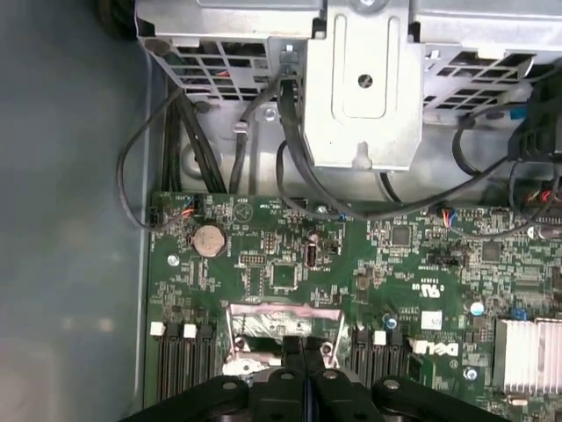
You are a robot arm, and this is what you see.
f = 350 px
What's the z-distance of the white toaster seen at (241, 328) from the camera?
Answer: There isn't a white toaster in this view.
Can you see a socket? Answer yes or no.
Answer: yes
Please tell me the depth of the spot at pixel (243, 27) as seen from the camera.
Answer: I'd estimate 14.5 cm.
